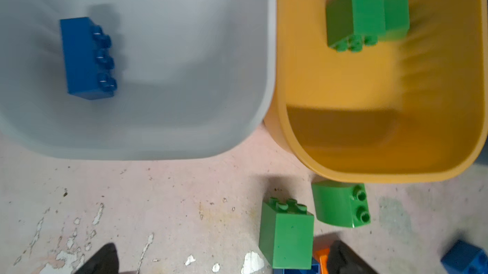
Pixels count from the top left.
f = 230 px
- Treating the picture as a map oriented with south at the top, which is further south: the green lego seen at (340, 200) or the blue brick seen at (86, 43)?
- the blue brick
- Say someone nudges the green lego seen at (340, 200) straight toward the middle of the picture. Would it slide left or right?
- left
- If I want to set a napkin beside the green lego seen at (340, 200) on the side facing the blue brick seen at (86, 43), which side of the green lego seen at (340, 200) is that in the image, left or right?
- left
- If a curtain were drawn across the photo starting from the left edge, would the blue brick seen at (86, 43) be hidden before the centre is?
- yes
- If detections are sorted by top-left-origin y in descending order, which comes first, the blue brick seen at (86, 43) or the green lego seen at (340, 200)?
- the green lego
